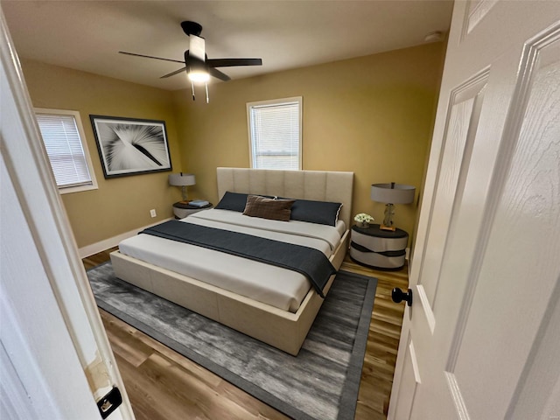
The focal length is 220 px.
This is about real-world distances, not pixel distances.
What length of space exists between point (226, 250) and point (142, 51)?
7.68 ft

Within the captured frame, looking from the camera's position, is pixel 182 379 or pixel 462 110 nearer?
pixel 462 110

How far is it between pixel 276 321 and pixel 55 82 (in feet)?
12.4

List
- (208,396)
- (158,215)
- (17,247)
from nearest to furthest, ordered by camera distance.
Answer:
(17,247), (208,396), (158,215)

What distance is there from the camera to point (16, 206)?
351 mm

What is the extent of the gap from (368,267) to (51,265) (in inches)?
114

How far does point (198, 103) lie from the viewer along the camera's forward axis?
154 inches

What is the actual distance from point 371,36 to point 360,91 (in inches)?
25.7

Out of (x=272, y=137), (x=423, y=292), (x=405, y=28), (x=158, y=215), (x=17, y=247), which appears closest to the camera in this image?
(x=17, y=247)

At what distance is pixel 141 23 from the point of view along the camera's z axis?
1.90 metres

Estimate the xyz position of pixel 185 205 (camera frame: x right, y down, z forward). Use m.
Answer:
(-1.74, -0.09, 4.11)

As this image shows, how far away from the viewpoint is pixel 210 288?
6.15 feet

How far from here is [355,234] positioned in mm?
2799

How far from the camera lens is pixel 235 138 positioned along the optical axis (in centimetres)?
377

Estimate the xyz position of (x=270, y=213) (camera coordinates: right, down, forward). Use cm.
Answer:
(-13, 5, 307)

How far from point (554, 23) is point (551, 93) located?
0.09 metres

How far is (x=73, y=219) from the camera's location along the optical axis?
9.97ft

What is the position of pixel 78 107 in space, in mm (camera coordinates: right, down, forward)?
(-2671, -1362, 2945)

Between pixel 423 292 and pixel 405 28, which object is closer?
pixel 423 292

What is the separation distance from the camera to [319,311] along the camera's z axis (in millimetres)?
2066

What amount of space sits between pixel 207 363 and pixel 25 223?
1.65 m

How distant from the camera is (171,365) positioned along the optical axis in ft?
5.28

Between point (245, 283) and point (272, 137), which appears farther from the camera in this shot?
point (272, 137)
